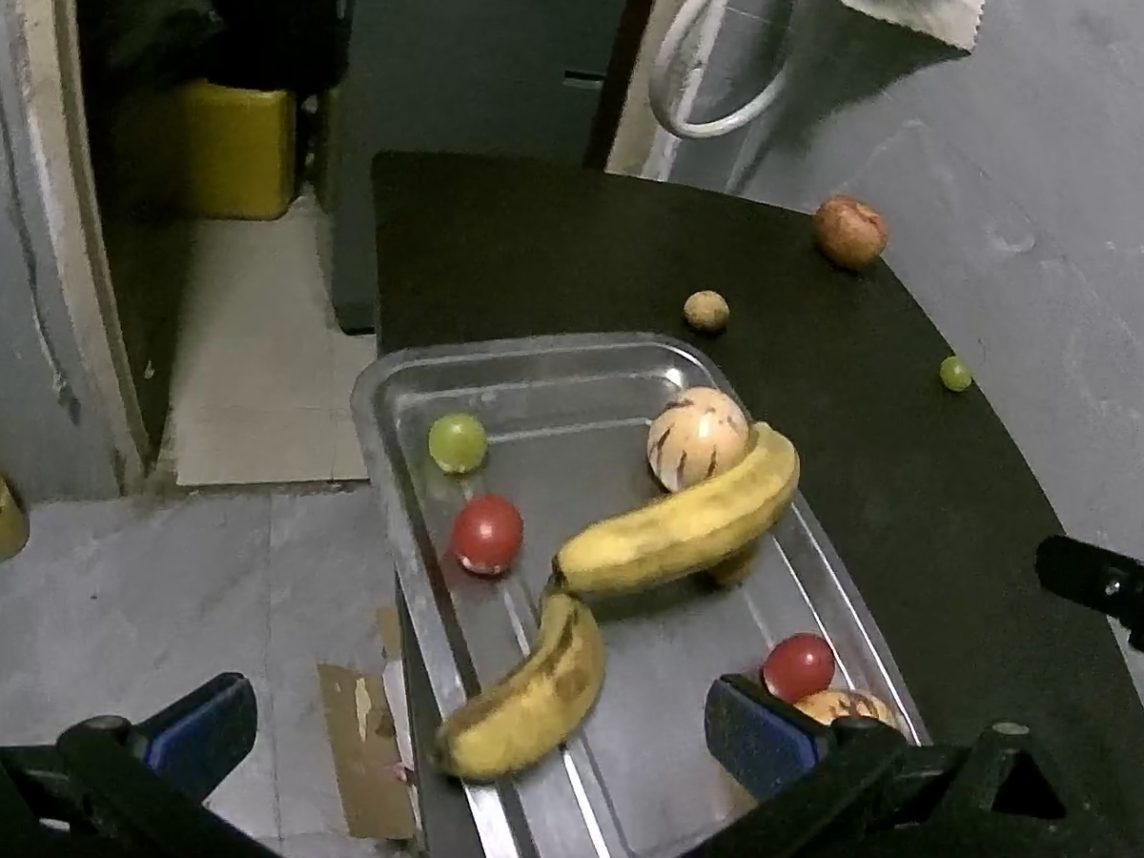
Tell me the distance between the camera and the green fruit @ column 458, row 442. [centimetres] The green fruit @ column 458, row 442 is at a depth of 31.8 centimetres.
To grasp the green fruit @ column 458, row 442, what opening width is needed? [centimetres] Side to side, the width of the green fruit @ column 458, row 442 is about 2.8 centimetres.
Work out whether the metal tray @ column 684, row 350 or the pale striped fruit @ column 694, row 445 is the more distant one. Of the metal tray @ column 684, row 350 and the pale striped fruit @ column 694, row 445, the camera is farther from the metal tray.
